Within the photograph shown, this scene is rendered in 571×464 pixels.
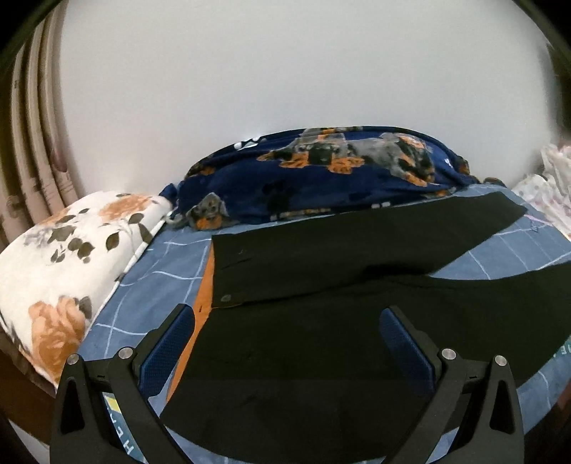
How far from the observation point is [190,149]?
1.842ft

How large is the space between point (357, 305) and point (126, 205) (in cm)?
62.4

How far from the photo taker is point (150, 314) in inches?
11.05

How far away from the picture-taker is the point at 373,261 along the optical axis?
27.5 centimetres

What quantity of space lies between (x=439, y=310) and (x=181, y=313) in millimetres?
268

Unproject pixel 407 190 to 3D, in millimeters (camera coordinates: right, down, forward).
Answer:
(275, -114, 430)

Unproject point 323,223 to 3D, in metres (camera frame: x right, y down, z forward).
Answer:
(0.070, -0.032, 0.394)

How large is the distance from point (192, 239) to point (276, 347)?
0.34 meters

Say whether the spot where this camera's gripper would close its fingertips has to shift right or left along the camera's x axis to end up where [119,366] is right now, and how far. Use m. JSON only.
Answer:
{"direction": "left", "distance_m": 0.061}

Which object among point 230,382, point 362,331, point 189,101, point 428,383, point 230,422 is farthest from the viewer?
point 189,101

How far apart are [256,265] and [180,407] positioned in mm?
225

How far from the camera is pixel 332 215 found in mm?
446

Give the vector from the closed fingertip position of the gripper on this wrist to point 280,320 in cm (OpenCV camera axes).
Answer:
(-0.5, 5.2, 9.9)

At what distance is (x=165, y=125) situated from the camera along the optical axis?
515 mm

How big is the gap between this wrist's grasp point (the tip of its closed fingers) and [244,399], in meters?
0.12

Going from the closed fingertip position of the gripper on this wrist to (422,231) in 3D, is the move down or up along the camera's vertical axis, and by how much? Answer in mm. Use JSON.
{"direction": "up", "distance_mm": 53}

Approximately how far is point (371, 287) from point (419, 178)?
334 millimetres

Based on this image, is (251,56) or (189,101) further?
(189,101)

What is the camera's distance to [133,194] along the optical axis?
1.910ft

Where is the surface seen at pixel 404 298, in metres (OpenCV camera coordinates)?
(0.146, 0.070, 0.234)

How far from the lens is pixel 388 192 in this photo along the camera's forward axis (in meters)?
0.43

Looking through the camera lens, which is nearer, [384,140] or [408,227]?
[408,227]

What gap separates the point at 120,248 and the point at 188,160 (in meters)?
0.33

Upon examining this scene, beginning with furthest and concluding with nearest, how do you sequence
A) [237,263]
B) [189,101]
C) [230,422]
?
[189,101], [237,263], [230,422]

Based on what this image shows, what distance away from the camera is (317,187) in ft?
1.41

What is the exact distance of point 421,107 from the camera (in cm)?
47.0

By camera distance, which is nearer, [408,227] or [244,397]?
[244,397]
